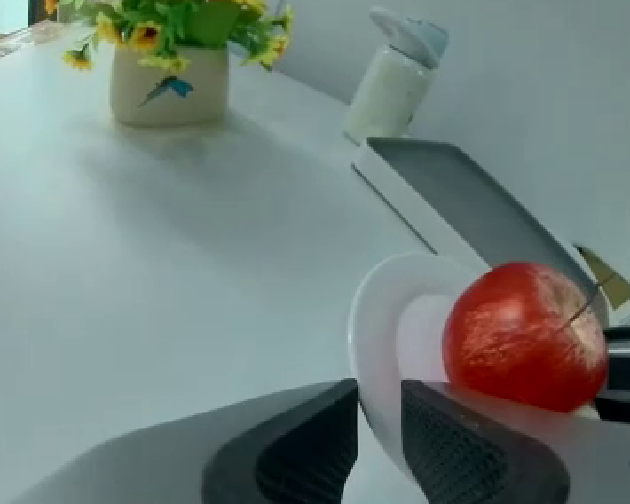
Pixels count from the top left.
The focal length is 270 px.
How far does the apple at (520, 338) lie from the point of view of this shot (millimeters)? A rough figure will do. Use a full sentence.
Answer:
By my estimate, the apple at (520, 338) is 90 mm from the camera.
the depth at pixel (300, 142) (millimeters)? A rough figure will do. Use a full sentence.
Answer:
Looking through the camera, pixel (300, 142) is about 304 mm away.
Is pixel (556, 171) nearer the camera than pixel (380, 112) is? Return a boolean.
Answer:
False
